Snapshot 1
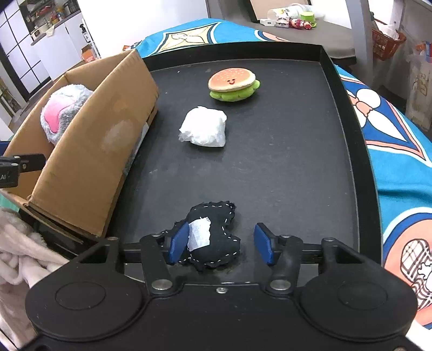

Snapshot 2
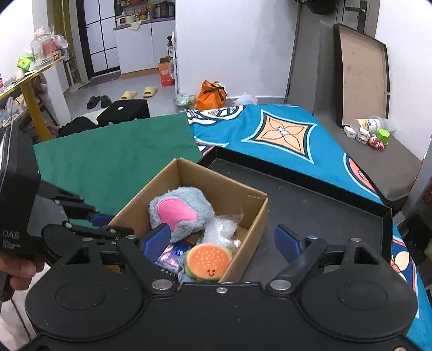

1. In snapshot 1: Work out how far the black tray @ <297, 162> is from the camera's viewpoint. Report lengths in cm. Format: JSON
{"value_cm": 18.4}
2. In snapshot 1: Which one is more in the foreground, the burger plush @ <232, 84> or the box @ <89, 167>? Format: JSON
{"value": "box"}
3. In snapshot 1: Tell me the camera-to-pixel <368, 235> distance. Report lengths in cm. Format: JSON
{"value_cm": 12.7}
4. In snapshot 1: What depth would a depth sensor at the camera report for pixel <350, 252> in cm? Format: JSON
{"value_cm": 7.1}
